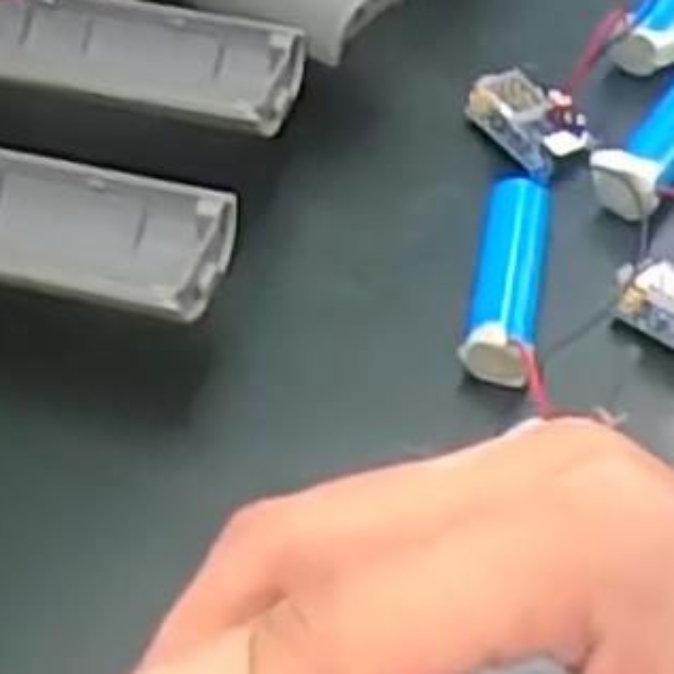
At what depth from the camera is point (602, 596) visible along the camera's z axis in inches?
7.46

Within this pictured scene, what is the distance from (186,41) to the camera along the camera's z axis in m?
0.367

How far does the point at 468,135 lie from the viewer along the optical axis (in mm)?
377

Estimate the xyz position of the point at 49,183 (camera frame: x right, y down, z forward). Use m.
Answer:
(-0.063, -0.034, 0.332)

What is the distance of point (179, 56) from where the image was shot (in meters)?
0.365

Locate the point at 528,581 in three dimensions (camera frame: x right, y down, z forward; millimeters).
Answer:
(25, 31, 191)

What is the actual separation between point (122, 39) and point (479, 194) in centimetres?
9.6

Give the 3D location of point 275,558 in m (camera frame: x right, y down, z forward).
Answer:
(-0.009, 0.032, 0.215)

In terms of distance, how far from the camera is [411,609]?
0.193 meters

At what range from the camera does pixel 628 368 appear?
12.92 inches

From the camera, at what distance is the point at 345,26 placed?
1.186 ft

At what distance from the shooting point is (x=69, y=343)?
1.078ft

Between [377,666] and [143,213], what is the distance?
0.157 metres

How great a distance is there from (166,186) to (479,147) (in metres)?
0.088

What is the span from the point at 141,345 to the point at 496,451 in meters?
0.127

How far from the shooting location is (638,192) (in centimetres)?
34.2
